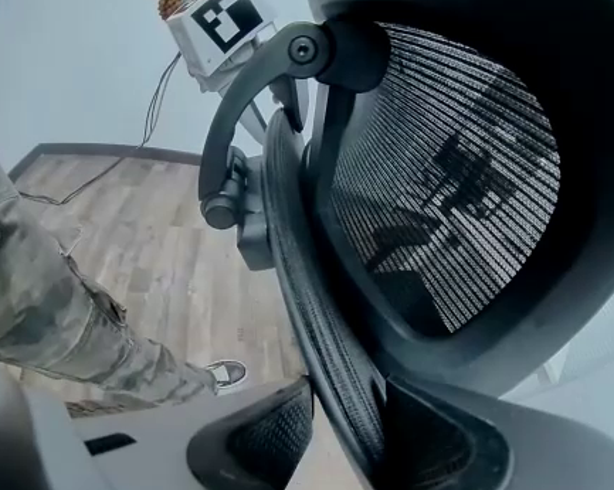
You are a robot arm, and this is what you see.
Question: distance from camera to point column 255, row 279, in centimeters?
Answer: 113.0 cm from the camera.

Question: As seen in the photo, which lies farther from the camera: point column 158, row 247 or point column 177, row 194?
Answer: Point column 177, row 194, by depth.

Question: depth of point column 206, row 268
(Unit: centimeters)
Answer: It's about 107.6 cm away.

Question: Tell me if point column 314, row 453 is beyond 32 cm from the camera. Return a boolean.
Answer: true

